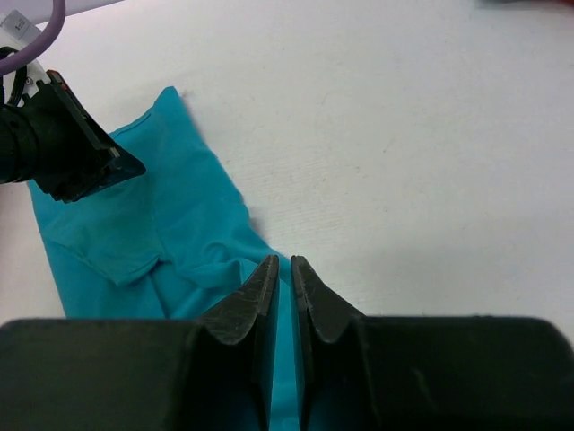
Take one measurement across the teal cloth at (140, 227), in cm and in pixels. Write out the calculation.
Physical size ≈ 21.9 cm
Edges: (55, 281), (226, 174)
Apparent size = √((226 − 55)² + (281 − 174)²) = 202 px
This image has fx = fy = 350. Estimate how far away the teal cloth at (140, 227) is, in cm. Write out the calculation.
Distance from the camera = focal length × physical size / apparent size = 350 × 21.9 / 202 = 37.9 cm
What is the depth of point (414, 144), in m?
0.366
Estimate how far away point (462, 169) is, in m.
0.343
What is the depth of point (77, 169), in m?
0.308
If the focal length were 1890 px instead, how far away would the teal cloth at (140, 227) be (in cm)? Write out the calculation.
Distance from the camera = focal length × physical size / apparent size = 1890 × 21.9 / 202 = 204.9 cm
